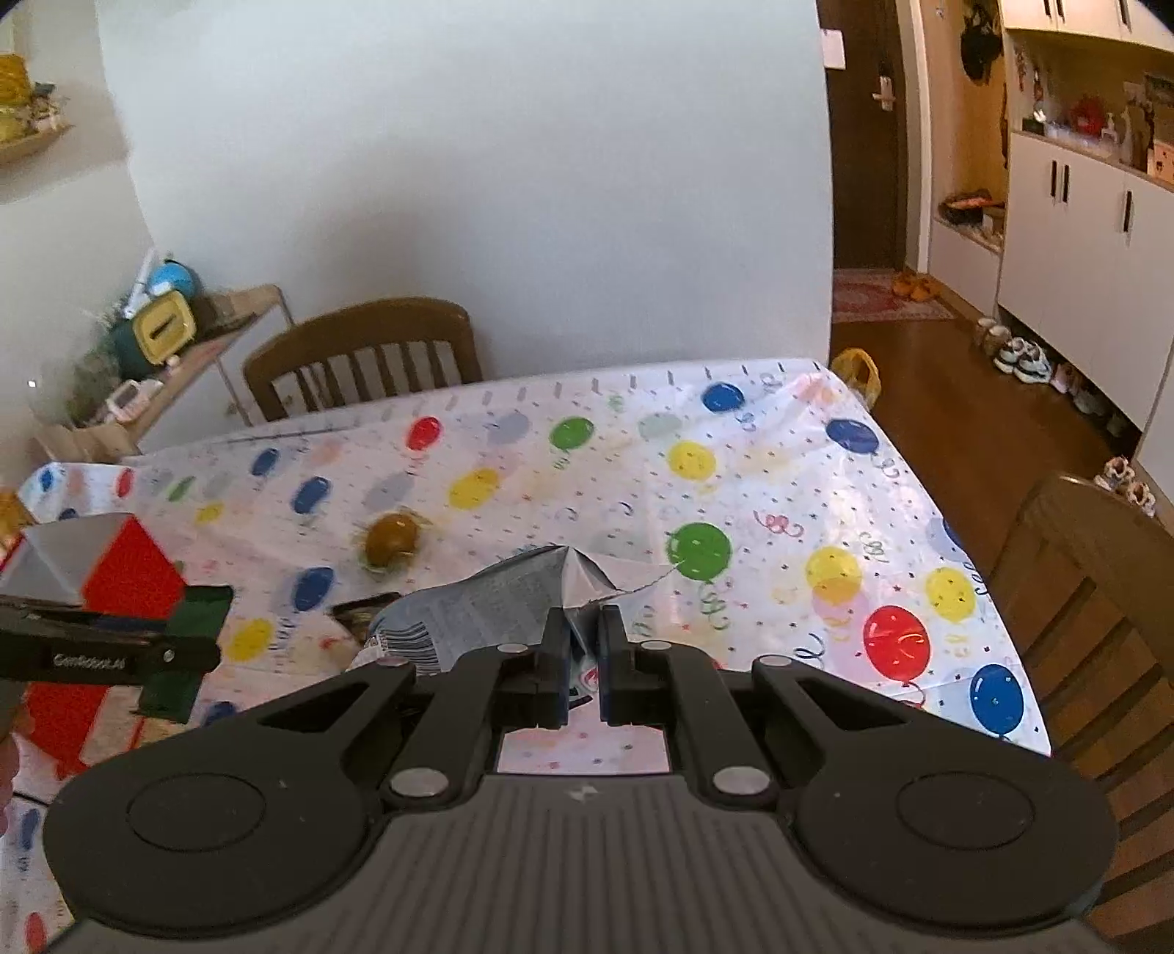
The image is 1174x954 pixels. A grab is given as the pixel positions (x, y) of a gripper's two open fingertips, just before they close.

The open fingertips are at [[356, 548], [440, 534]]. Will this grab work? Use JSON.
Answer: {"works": true}

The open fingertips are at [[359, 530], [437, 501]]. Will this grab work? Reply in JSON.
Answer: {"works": false, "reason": "misses"}

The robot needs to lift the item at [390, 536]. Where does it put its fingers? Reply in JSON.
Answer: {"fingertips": [[355, 557], [438, 535]]}

